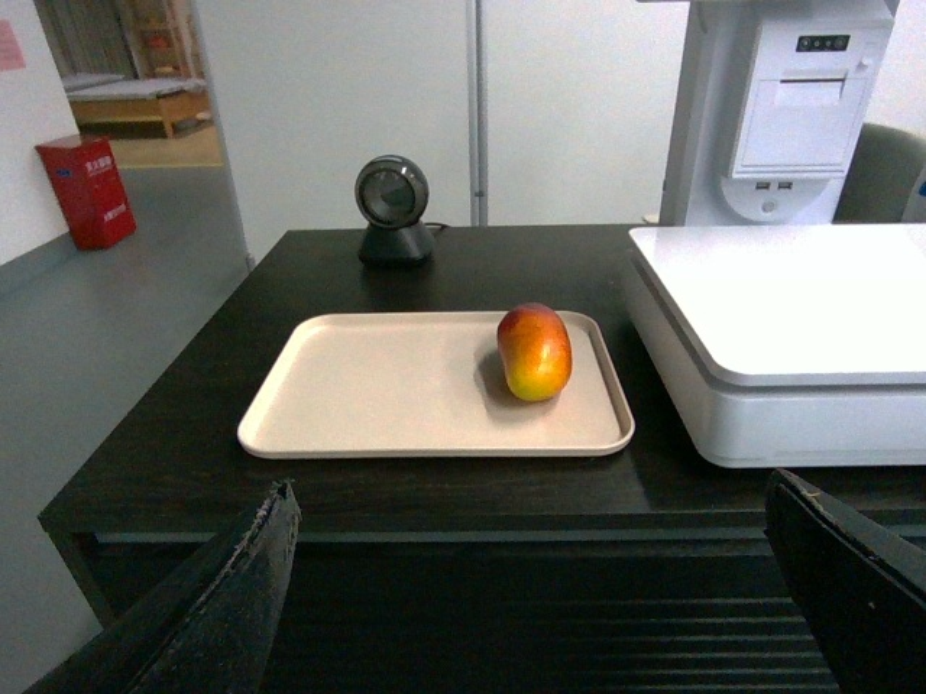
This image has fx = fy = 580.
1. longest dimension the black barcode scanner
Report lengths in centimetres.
13.3 centimetres
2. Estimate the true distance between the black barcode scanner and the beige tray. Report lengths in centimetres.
31.1 centimetres
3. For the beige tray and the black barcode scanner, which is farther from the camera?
The black barcode scanner
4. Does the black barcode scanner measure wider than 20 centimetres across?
No
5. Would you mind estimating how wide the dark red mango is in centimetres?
5.7 centimetres
